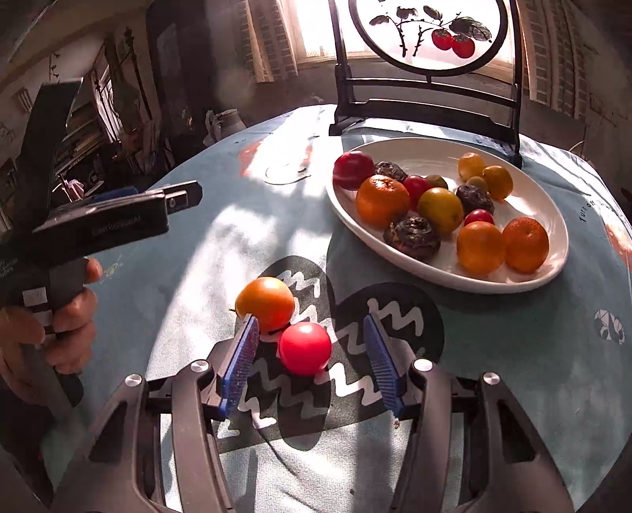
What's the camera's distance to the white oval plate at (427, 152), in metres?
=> About 0.278m
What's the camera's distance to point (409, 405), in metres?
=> About 0.063m
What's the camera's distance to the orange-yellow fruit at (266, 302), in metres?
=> About 0.143m
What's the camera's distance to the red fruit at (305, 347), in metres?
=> About 0.125m
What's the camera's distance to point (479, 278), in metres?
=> About 0.146m
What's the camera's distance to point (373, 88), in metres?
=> About 0.857m
